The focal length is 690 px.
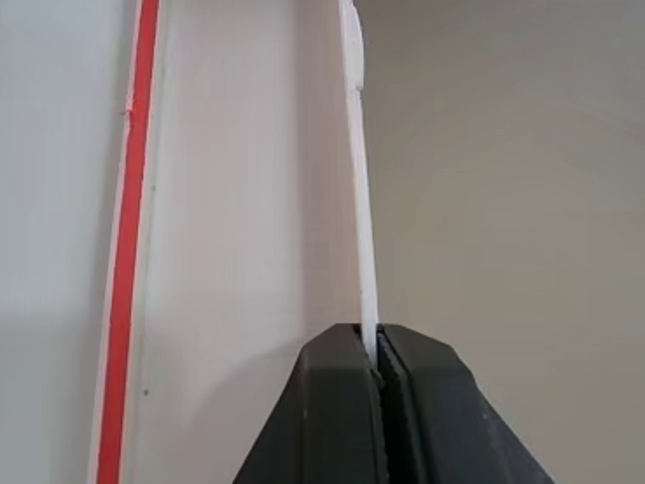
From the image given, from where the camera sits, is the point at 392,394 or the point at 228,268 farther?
the point at 228,268

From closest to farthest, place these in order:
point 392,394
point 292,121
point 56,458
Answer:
point 392,394 < point 56,458 < point 292,121

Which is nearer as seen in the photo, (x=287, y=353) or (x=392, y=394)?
(x=392, y=394)

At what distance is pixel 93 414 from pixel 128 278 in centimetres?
2.4

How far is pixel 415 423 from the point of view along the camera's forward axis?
0.224 ft

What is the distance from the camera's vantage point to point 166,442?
10.1 centimetres

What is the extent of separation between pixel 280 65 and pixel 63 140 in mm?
45

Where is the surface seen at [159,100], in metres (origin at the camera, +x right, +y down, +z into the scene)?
(-0.032, -0.028, 0.139)

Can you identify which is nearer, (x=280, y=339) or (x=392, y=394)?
(x=392, y=394)

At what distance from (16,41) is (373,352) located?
0.098 meters

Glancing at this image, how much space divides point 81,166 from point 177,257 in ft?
0.088

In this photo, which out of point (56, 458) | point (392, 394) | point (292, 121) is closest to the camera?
point (392, 394)

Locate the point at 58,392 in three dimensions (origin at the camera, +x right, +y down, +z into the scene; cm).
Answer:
(-4.0, 2.3, 10.4)

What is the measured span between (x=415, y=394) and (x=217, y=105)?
0.084 meters

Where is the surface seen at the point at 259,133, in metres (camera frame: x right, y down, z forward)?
(-0.012, -0.021, 0.135)

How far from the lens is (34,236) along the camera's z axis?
119 millimetres

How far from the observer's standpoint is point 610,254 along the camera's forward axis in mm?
121

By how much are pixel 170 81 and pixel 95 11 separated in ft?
0.078

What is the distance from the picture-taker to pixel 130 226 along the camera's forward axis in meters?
0.122

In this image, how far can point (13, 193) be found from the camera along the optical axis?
12.3cm

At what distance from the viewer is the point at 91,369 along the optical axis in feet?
0.348

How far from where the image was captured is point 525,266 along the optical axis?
0.118m

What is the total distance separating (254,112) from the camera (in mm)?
138
